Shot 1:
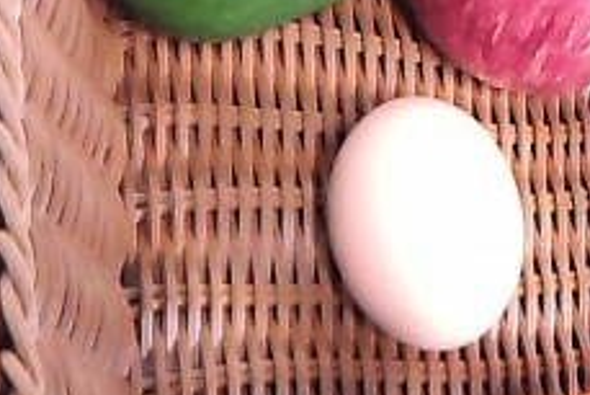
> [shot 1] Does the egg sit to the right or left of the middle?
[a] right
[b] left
a
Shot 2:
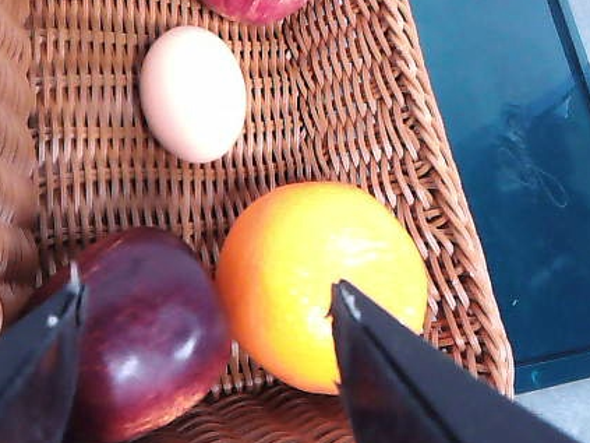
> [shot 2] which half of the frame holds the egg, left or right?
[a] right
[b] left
b
